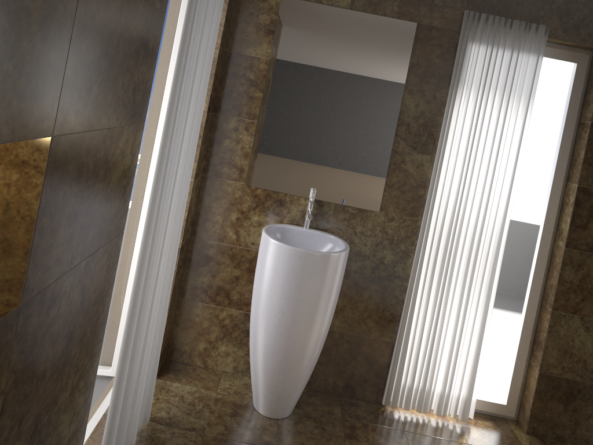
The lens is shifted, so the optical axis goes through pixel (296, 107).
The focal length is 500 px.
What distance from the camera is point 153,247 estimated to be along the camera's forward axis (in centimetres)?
180

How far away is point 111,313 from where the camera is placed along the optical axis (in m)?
2.60

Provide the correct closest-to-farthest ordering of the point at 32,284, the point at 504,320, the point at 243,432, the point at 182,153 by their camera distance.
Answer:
the point at 32,284
the point at 182,153
the point at 243,432
the point at 504,320

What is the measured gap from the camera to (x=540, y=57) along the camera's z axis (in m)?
2.77

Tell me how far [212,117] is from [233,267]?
2.81 feet

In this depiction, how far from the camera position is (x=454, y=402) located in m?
2.77

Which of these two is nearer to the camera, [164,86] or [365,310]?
[164,86]

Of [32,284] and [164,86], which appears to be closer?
[32,284]

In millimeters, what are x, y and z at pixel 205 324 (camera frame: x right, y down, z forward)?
(-514, 1232, 2837)

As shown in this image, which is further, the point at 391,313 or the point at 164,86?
the point at 391,313

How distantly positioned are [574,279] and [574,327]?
0.27 metres

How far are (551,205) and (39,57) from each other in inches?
112

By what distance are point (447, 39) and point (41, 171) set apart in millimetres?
2283

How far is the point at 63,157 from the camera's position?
1.10m

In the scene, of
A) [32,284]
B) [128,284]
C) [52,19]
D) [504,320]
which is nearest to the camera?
[52,19]

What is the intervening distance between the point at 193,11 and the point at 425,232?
182cm

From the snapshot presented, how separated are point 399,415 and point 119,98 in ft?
8.03

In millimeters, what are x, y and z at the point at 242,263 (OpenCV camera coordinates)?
(-303, 884, 2827)

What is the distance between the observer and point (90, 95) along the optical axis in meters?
1.17

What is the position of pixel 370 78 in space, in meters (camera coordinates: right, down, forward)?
(0.41, -0.16, 2.79)

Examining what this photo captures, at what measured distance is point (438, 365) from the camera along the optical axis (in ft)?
9.11

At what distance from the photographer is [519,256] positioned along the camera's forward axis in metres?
5.36

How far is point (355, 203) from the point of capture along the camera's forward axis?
280cm
